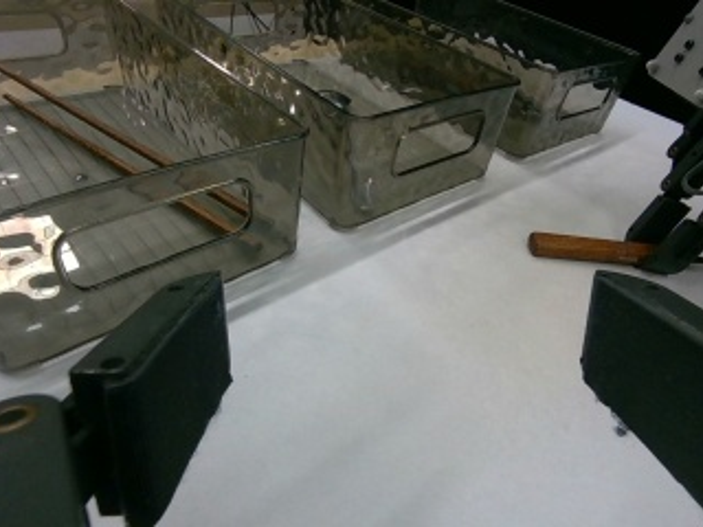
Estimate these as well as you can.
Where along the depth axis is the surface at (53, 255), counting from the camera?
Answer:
18.0 centimetres
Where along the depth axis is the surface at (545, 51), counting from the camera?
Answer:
49.4 centimetres
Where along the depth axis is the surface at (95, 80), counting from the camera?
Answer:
39.1 centimetres
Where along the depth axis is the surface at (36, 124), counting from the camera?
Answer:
34.6 centimetres
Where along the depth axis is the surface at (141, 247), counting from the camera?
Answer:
26.3 centimetres
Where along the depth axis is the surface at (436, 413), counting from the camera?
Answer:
20.9 centimetres
